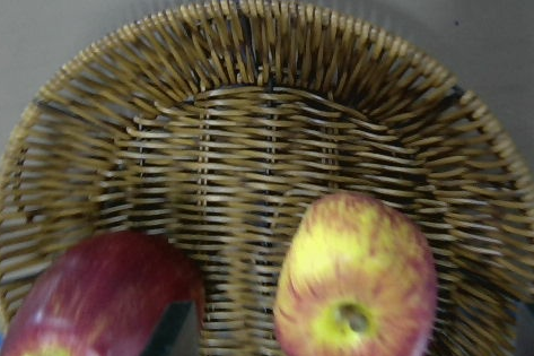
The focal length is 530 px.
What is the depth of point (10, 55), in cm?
27.6
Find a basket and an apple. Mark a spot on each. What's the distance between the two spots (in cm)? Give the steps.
Basket: pixel (194, 130), depth: about 26.7 cm
Apple: pixel (356, 303), depth: about 20.7 cm
Difference across the image: about 10.3 cm
Depth difference = 26.7 - 20.7 = 6.0 cm
Total distance = sqrt(difference across the image^2 + depth difference^2) = sqrt(10.3^2 + 6.0^2) = 11.9 cm
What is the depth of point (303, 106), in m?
0.257
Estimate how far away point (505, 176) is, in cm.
22.4
